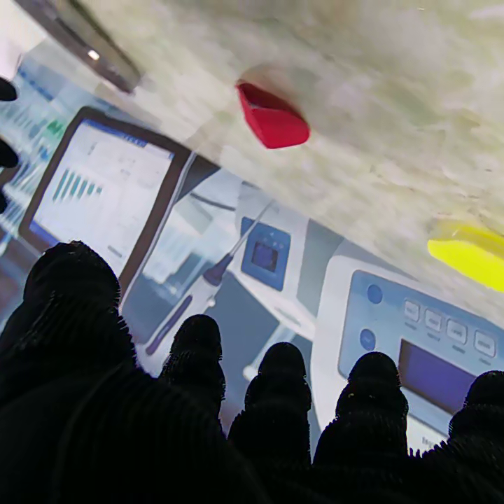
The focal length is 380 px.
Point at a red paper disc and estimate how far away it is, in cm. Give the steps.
Location: (272, 120)
Opposite edges: (243, 80), (293, 145)
Size in pixels = √((293 - 243)² + (145 - 80)²) = 82 px
Actual size ≈ 6.7 cm
Depth = focal length × actual size / size in pixels = 380 × 6.7 / 82 = 31.0 cm
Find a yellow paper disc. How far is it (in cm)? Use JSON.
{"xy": [488, 264], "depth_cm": 28.3}
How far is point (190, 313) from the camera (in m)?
0.66
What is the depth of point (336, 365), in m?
0.57
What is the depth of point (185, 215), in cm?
73.7
